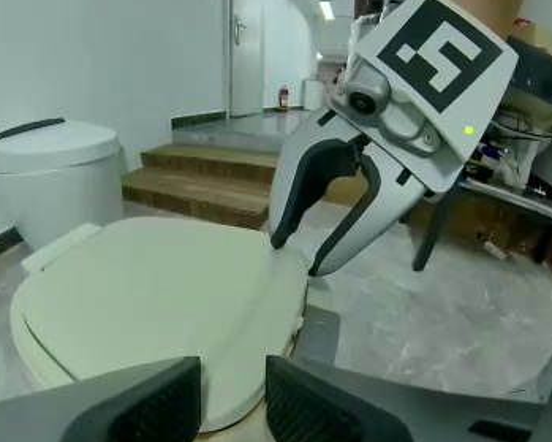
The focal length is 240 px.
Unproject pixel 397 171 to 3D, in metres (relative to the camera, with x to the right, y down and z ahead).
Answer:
(0.086, -0.035, 0.165)

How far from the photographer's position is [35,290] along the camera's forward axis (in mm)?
121

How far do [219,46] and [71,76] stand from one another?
160.0cm

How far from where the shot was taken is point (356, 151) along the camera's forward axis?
0.619 ft

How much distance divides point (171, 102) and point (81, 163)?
1433 millimetres

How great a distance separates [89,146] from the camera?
53.9 cm

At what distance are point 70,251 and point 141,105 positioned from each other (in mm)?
1634

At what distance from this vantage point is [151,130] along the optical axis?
1.565m

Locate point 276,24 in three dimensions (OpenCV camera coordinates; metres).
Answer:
(0.112, -2.960, 3.133)

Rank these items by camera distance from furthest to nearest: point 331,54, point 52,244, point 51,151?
point 331,54, point 51,151, point 52,244

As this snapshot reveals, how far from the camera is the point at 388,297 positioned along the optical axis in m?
0.806

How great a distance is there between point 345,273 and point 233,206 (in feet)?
1.856

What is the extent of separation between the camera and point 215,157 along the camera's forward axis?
1453 millimetres

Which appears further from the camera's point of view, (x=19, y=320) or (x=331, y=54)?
(x=331, y=54)

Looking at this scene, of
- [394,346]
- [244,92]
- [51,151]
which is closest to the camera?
[51,151]

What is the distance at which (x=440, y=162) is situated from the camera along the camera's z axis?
15.3cm

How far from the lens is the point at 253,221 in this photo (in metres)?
1.069

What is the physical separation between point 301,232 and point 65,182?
96.0cm

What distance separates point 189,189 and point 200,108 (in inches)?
48.33

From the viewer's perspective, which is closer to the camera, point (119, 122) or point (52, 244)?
point (52, 244)

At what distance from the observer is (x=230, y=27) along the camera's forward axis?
2145mm

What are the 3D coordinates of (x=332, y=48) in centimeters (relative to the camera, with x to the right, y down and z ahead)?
(146.4, -406.3, 512.8)

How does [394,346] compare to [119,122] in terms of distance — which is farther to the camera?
[119,122]
